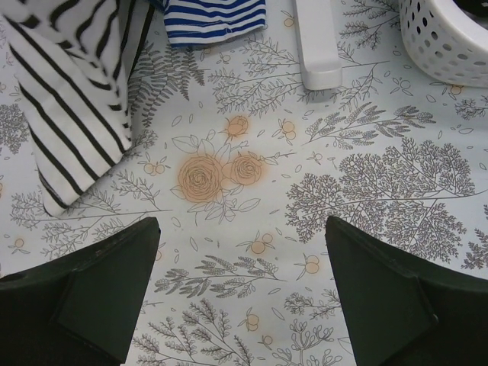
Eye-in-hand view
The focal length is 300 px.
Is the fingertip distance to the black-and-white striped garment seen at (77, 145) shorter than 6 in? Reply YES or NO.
NO

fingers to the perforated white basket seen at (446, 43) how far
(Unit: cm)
Approximately 17.7 cm.

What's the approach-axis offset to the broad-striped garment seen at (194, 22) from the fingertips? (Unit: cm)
It's 19.6 cm.

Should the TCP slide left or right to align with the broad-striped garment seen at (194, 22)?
Pretty sure it's left.

